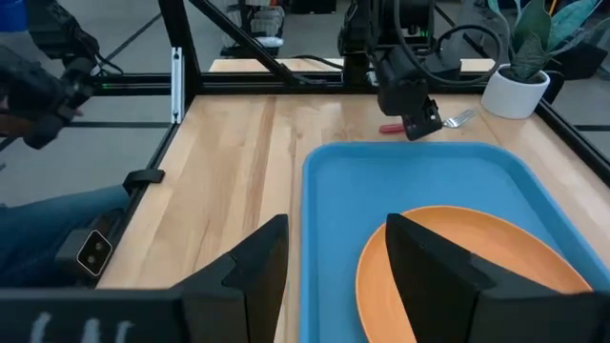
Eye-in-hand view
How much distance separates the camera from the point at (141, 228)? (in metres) approx. 0.413m
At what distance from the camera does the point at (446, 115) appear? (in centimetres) approx. 59.5cm
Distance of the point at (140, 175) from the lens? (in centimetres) approx. 47.5cm
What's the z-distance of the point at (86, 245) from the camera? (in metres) approx. 0.338m
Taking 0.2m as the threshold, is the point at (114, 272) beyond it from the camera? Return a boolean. true
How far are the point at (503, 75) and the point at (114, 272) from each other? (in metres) approx. 0.712m
